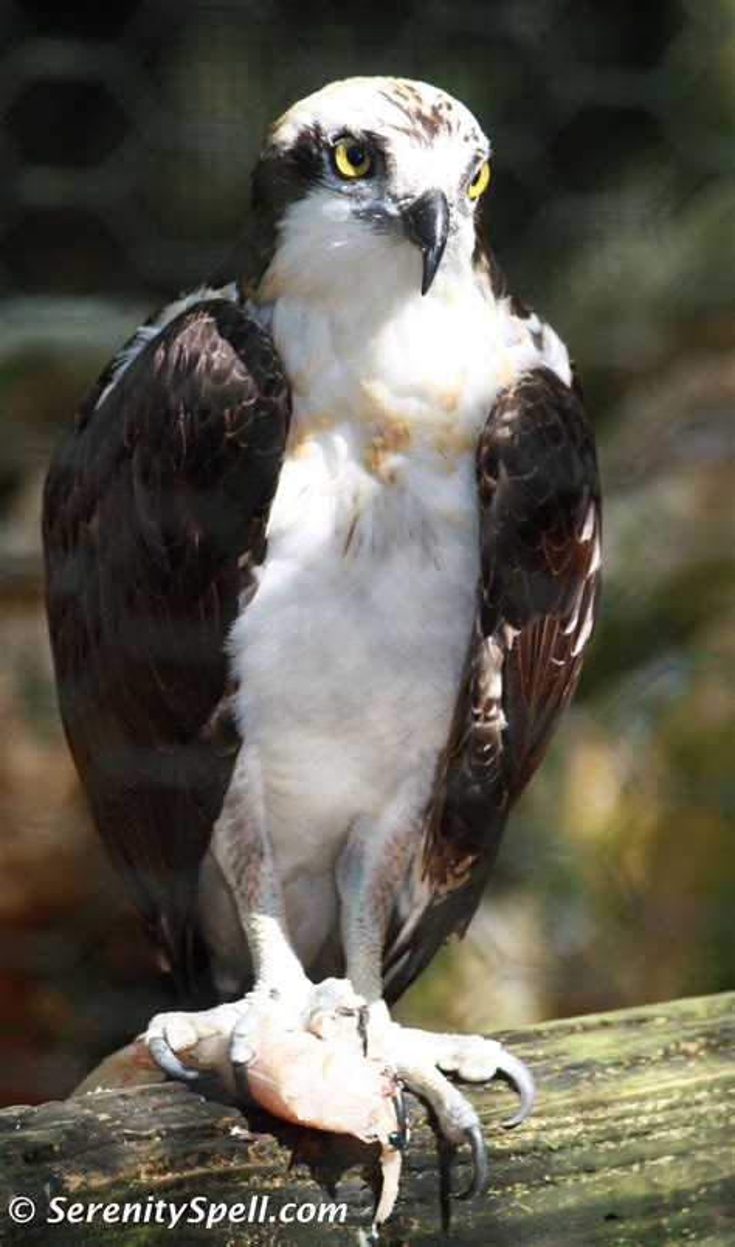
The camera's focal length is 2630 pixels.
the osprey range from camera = 98.4 centimeters
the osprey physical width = 20.2 centimeters
